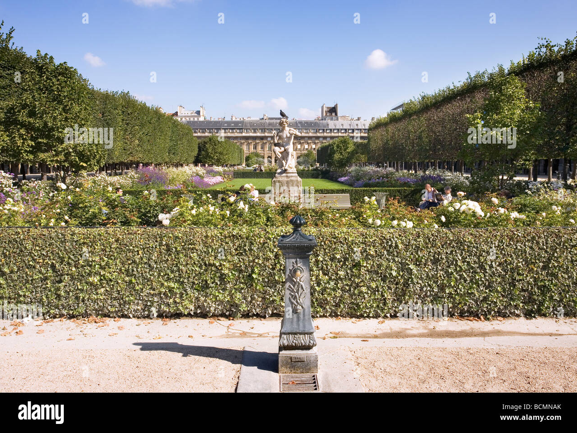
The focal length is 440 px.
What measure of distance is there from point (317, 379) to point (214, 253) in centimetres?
228

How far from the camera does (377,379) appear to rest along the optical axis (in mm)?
3996

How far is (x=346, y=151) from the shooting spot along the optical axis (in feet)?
150

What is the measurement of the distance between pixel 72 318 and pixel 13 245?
1185mm

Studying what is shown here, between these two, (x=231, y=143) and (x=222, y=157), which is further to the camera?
(x=231, y=143)

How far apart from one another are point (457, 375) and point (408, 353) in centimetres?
63

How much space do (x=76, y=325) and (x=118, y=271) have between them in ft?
2.65

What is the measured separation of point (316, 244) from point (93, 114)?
78.1ft

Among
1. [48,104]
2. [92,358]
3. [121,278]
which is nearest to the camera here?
[92,358]

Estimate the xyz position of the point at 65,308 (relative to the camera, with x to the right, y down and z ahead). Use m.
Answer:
(-2.88, 1.18, 5.67)

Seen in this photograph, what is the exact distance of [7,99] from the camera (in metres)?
18.1

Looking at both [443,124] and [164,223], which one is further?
[443,124]

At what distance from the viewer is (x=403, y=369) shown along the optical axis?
165 inches

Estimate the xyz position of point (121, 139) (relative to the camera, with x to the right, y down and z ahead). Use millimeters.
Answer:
(-10618, -4890, 27996)

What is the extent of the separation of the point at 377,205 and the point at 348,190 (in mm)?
11554

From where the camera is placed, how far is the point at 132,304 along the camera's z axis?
5.67 meters

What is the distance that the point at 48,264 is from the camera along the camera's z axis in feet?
18.5

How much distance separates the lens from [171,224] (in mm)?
6594

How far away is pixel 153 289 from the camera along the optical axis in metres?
5.64

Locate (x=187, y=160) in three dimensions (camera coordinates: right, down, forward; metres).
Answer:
(-11.16, -6.20, 48.31)

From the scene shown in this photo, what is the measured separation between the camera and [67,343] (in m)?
4.89

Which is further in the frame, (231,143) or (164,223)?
(231,143)

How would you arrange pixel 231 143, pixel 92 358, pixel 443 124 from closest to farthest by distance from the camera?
pixel 92 358 < pixel 443 124 < pixel 231 143
